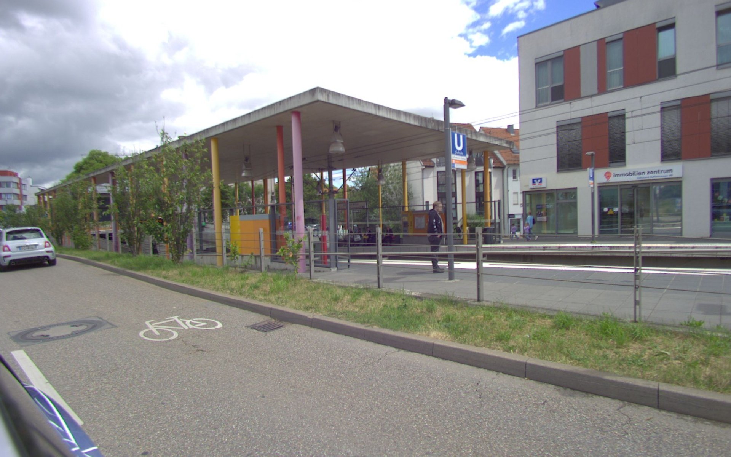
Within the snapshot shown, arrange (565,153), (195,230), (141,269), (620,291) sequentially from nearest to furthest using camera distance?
(620,291), (141,269), (195,230), (565,153)

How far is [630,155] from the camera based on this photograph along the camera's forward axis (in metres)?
20.1

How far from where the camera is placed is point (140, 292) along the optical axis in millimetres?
8699

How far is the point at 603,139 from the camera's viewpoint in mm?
20968

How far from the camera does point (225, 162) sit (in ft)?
75.3

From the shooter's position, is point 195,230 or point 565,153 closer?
point 195,230

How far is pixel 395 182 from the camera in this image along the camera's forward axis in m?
42.1

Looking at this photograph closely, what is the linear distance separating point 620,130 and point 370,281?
18996mm

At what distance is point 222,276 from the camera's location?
9.75 m

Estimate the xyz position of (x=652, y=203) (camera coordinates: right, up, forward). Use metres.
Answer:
(16.57, 1.30, 21.49)

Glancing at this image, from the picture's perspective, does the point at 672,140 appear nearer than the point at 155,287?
No

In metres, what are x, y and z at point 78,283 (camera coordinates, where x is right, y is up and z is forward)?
(-7.70, -1.49, 10.39)

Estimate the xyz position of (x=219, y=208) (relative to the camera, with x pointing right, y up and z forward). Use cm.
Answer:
(-597, 79, 1609)

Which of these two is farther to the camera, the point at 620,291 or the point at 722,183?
the point at 722,183

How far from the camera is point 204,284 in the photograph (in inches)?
335

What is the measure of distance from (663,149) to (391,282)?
60.9ft

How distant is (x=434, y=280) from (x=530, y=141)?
1843 cm

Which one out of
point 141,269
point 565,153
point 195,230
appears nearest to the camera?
point 141,269

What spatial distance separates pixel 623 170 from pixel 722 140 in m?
3.97

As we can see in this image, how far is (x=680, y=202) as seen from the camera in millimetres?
18913

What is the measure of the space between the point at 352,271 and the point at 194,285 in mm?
4665

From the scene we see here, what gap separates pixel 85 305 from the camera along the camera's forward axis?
24.4ft

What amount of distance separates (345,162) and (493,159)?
2583 centimetres
